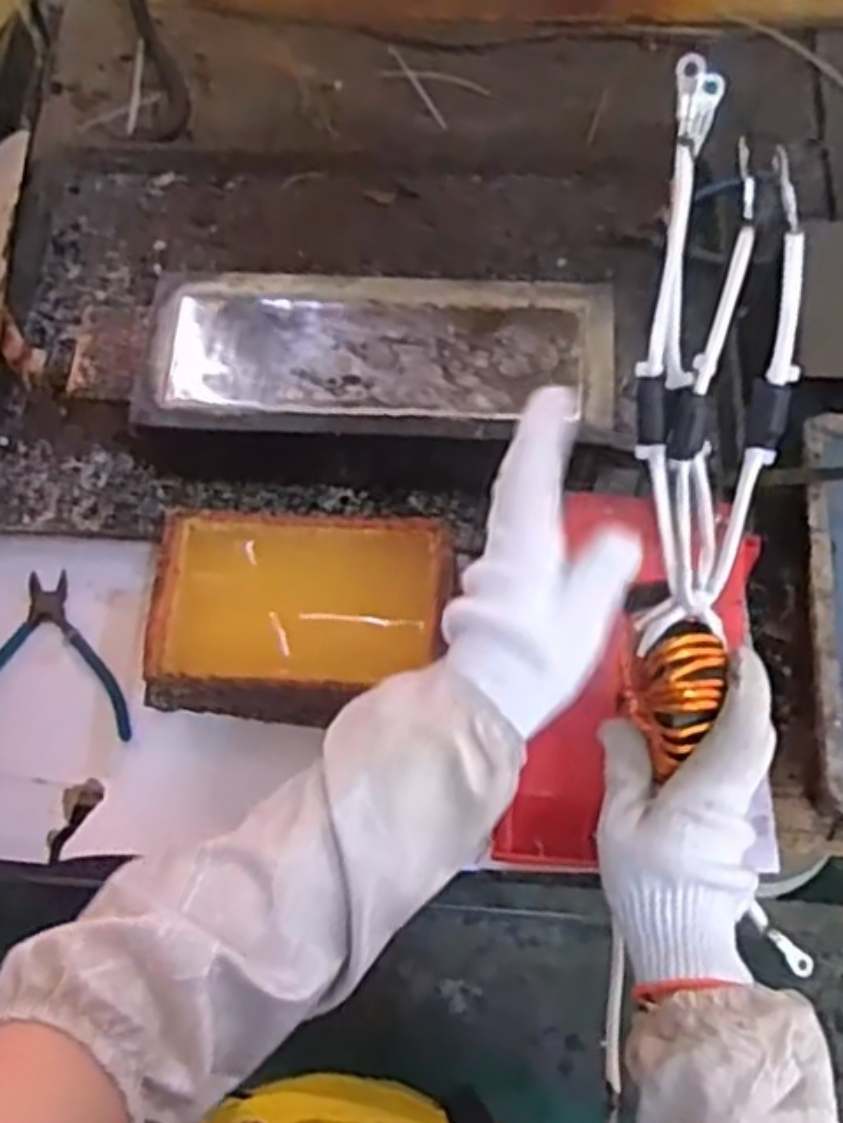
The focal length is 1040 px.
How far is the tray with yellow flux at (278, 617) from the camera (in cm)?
74.2
